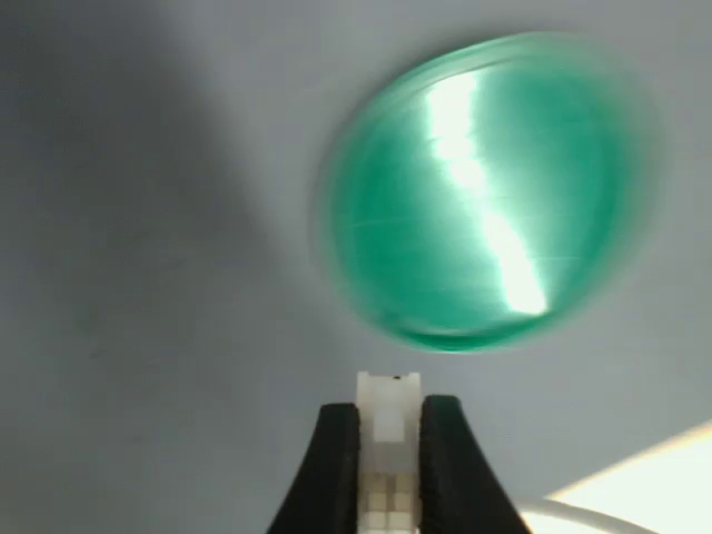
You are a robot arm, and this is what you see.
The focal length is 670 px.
How much distance separates the camera from the spot at pixel (387, 320)?
About 212 millimetres.
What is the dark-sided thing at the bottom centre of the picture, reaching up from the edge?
The gripper's jaws
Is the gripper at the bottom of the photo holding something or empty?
It appears to be holding a pale, narrow object between its dark jaws.
I need the actual distance from the spot at pixel (530, 249) to the green lid at (484, 189), not the on-screen one.
About 26 millimetres.
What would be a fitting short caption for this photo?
Gripper near a shiny green disc
camera distance: the spot at pixel (524, 91) less than the spot at pixel (635, 283)? (Y/N)
Y.
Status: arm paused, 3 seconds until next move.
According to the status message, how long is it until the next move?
The next move is in 3 seconds.
What's the z-distance of the green lid at (484, 189) from the camera?
About 201 millimetres.
